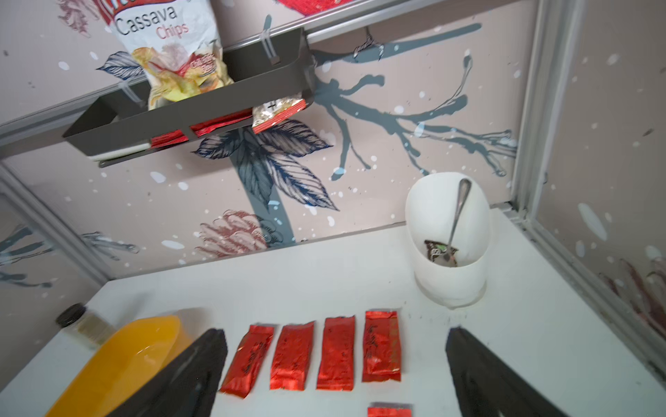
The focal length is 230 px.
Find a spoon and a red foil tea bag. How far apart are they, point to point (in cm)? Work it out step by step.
Spoon: pixel (466, 184), depth ~ 35.9 cm
Red foil tea bag: pixel (290, 368), depth ~ 35.7 cm
Difference across the image ~ 37.6 cm
Depth difference = 35.9 - 35.7 = 0.2 cm
Straight-line distance = sqrt(difference across the image**2 + depth difference**2) = sqrt(37.6**2 + 0.2**2) = 37.6 cm
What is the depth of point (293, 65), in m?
0.304
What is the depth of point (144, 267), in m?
0.739
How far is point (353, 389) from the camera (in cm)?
33.3
